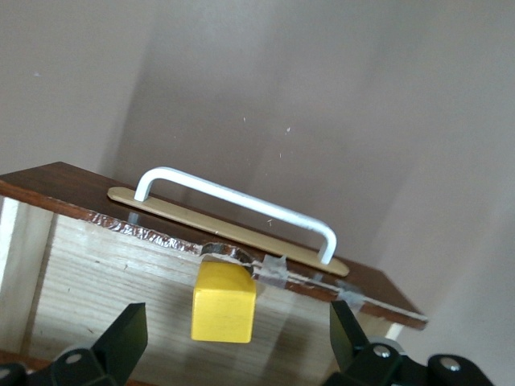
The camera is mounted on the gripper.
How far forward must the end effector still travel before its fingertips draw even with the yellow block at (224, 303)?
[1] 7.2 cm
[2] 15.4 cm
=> [1]
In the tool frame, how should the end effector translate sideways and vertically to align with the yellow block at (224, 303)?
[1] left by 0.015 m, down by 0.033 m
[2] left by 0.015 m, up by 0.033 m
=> [1]
